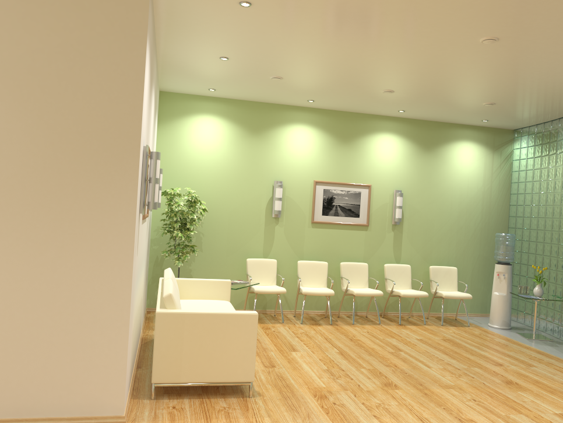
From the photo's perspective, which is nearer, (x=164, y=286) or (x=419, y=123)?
(x=164, y=286)

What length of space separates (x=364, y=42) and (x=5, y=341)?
404cm

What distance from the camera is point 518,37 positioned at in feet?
15.3

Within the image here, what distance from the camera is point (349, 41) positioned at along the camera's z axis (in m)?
5.07

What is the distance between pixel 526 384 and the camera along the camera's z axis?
5.35m

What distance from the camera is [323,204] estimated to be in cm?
845

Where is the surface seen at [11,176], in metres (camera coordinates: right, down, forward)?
(-1.91, -0.25, 3.68)

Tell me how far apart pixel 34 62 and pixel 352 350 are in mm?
4617

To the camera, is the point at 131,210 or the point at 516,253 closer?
the point at 131,210

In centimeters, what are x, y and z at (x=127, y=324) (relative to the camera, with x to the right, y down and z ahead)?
(-115, 84, 387)

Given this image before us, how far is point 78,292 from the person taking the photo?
3.79 metres

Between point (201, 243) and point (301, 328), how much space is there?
2.03 m

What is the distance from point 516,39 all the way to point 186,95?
4843 mm

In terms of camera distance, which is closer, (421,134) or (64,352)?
(64,352)

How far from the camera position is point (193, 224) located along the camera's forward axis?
289 inches

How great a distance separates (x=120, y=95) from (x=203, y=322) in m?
1.97

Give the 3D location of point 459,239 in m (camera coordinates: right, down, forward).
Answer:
(3.11, 0.49, 9.00)

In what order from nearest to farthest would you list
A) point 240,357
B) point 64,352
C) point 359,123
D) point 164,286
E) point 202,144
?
point 64,352 → point 240,357 → point 164,286 → point 202,144 → point 359,123

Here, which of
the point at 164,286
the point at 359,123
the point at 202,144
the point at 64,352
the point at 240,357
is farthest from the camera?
the point at 359,123

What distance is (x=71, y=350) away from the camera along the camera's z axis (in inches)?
149

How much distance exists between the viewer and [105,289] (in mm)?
3831

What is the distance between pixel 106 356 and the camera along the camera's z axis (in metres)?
3.84

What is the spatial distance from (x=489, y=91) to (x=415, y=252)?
3.15 meters
